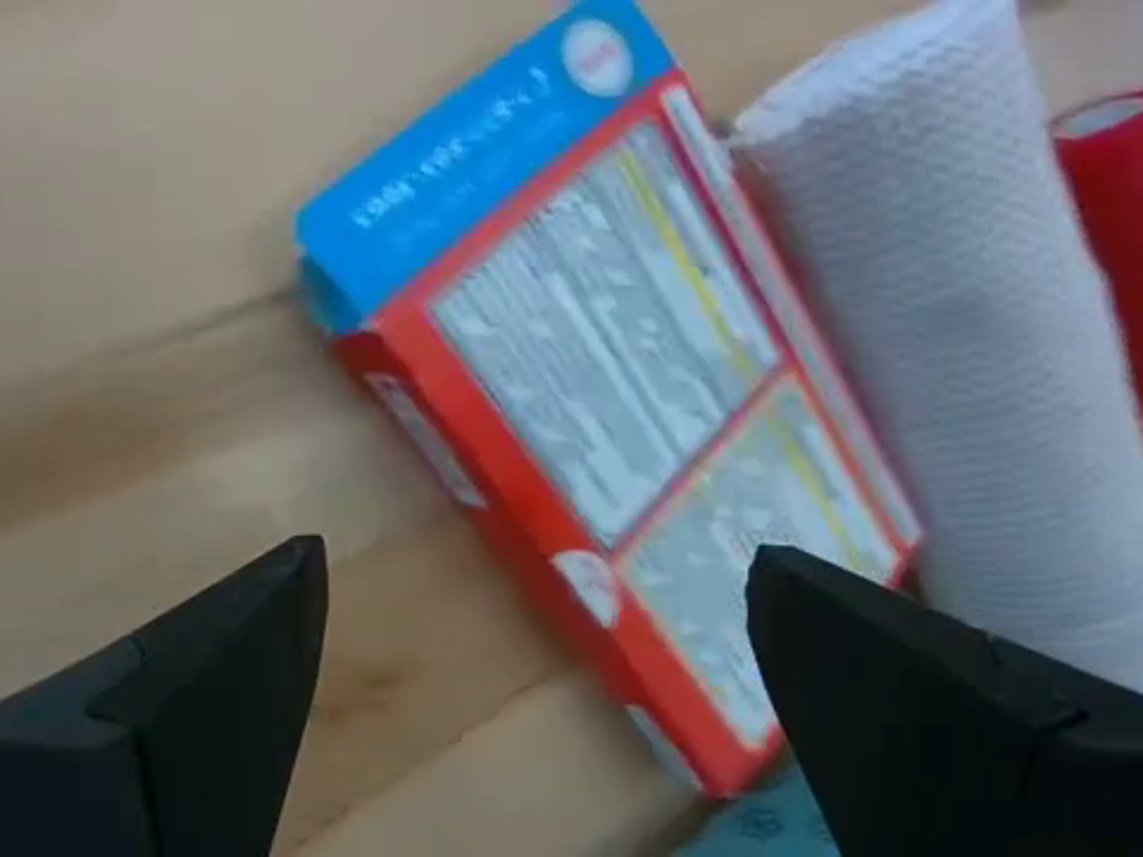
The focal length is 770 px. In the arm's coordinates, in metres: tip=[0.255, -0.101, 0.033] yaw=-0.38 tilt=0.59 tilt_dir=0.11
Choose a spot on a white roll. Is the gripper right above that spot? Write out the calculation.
White roll: at (960, 310)
Spot straight below the gripper: (426, 528)
Error right in the picture ≈ 0.088 m
Error up in the picture ≈ 0.039 m
Picture right, in the arm's axes = (cos(yaw), sin(yaw)) = (cos(-0.38), sin(-0.38)) = (0.929, -0.371)
Picture up, in the arm's axes = (-sin(yaw), cos(yaw)) = (0.371, 0.929)
Move = error right × picture right + error up × picture up = 0.088 × (0.929, -0.371) + 0.039 × (0.371, 0.929) = (0.096, 0.004) m
New position = tip + move = (0.255, -0.101) + (0.096, 0.004) = (0.351, -0.097) m
Distance to move = √(0.096² + 0.004²) = 0.096 m
Lined up (within 0.02 m)? 0.096 ≥ 0.02, so no
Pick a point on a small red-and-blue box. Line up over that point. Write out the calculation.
Small red-and-blue box: at (617, 453)
Spot straight below the gripper: (426, 528)
Error right in the picture ≈ 0.025 m
Error up in the picture ≈ 0.014 m
Picture right, in the arm's axes = (cos(yaw), sin(yaw)) = (cos(-0.38), sin(-0.38)) = (0.929, -0.371)
Picture up, in the arm's axes = (-sin(yaw), cos(yaw)) = (0.371, 0.929)
Move = error right × picture right + error up × picture up = 0.025 × (0.929, -0.371) + 0.014 × (0.371, 0.929) = (0.028, 0.004) m
New position = tip + move = (0.255, -0.101) + (0.028, 0.004) = (0.283, -0.097) m
Distance to move = √(0.028² + 0.004²) = 0.028 m
Lined up before moving (within 0.02 m)? 0.028 ≥ 0.02, so no
